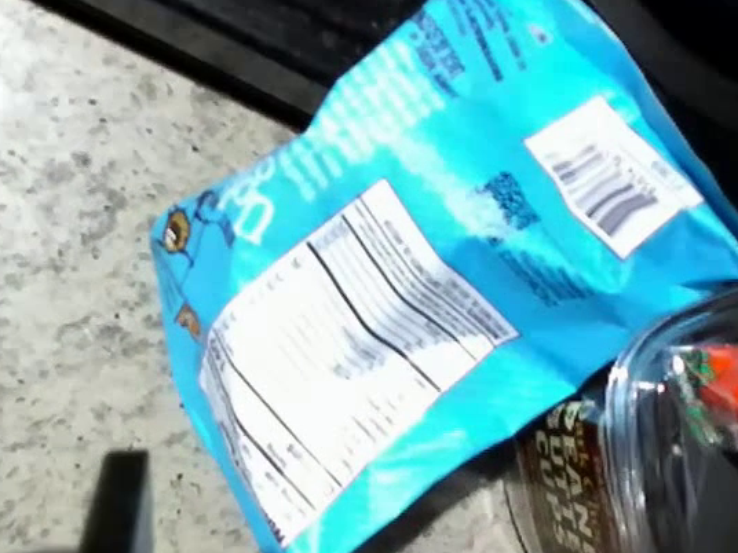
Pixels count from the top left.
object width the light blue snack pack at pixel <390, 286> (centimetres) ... 10.1
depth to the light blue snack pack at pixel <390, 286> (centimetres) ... 27.4
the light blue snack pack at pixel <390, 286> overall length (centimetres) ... 15.2
